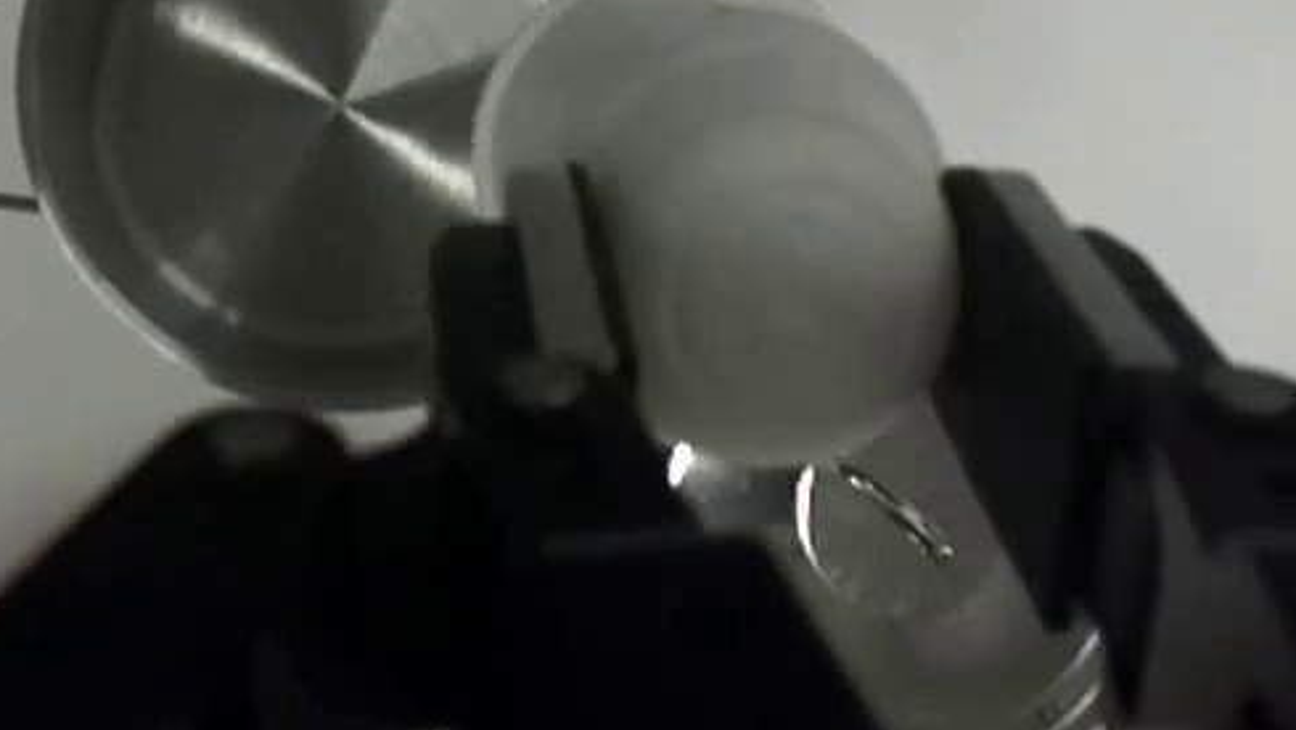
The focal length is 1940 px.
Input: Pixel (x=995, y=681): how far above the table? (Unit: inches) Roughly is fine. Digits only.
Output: 0
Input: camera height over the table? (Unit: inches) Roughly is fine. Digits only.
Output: 14
